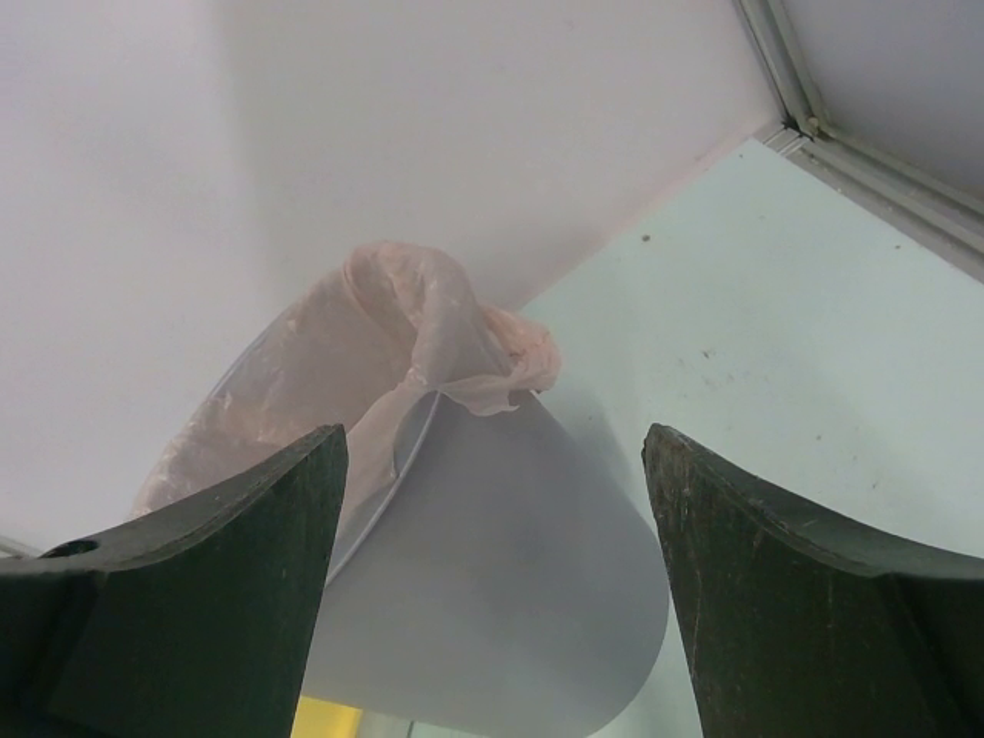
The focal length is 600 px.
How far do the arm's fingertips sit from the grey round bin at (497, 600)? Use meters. The gap from the gripper tips to the grey round bin at (497, 600) is around 0.162 m.
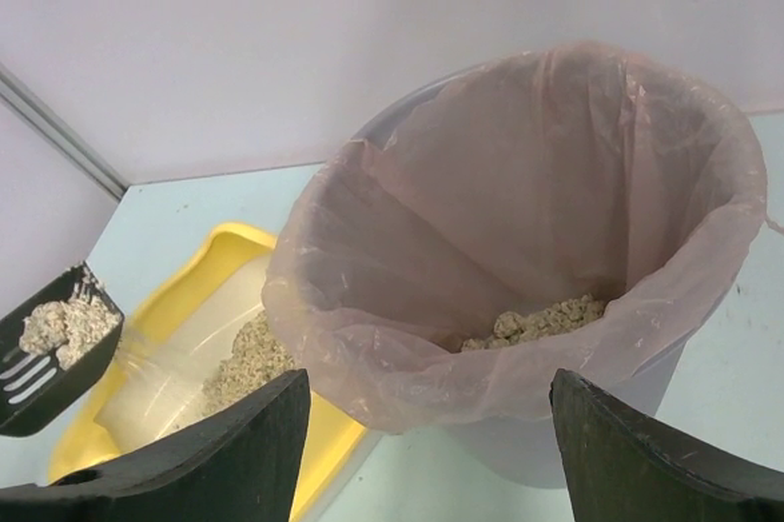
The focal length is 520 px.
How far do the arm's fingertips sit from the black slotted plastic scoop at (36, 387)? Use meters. The gap from the gripper tips to the black slotted plastic scoop at (36, 387) is around 0.330 m.
